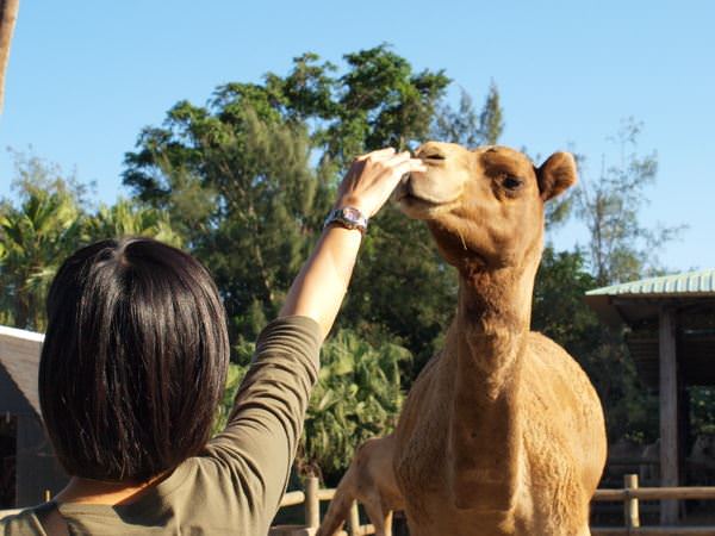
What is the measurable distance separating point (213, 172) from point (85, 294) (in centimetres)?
3099

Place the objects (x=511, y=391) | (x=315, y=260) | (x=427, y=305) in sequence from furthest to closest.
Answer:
(x=427, y=305) > (x=511, y=391) > (x=315, y=260)

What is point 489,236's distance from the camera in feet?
15.2

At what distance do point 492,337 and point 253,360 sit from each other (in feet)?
9.87

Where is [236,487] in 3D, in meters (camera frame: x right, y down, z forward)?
(-0.17, 0.30, 1.62)

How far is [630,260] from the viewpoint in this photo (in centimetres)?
3650

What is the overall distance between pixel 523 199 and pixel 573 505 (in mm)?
1633

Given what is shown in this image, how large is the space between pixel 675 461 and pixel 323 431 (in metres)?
6.37

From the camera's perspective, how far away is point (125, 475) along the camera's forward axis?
59.9 inches

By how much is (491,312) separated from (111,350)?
333 centimetres

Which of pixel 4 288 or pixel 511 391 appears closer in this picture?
pixel 511 391

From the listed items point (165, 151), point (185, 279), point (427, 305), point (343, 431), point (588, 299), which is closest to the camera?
point (185, 279)

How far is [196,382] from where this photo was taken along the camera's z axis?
1.57 metres

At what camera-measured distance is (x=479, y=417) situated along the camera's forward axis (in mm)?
4863

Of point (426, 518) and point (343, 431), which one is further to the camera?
point (343, 431)

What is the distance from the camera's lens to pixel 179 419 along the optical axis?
1.55m

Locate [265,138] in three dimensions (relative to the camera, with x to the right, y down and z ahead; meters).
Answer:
(-2.50, -3.49, 31.80)

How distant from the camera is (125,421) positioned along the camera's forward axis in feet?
4.97

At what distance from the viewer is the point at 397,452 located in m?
6.30

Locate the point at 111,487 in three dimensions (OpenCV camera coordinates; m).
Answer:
(-0.32, 0.29, 1.55)

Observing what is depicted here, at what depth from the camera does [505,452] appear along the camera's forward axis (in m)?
4.92

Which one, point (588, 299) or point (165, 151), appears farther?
point (165, 151)

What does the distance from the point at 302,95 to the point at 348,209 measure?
118 ft
